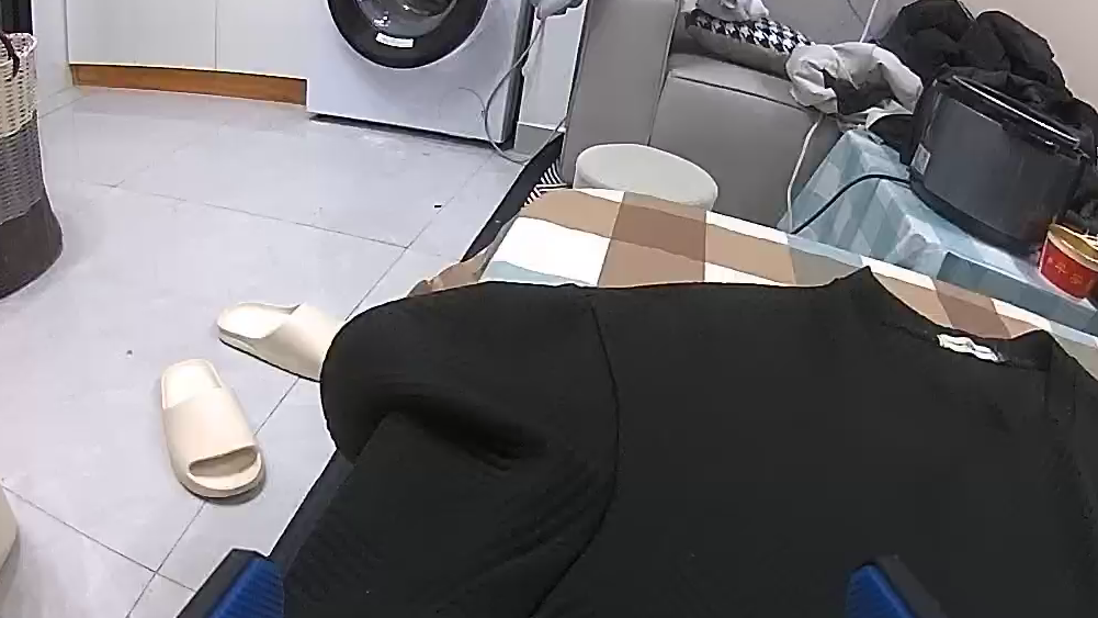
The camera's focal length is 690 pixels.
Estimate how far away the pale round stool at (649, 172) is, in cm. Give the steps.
Real size: about 28.7 cm
Edge pixels: (577, 160), (716, 184)
Size in pixels = sqrt((716 - 577)^2 + (184 - 160)^2) = 141 px
Depth = focal length * real size / size in pixels = 690 * 28.7 / 141 = 140.4 cm
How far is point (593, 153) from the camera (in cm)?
138.8
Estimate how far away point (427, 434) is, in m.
0.286
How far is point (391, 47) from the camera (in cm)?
154.2
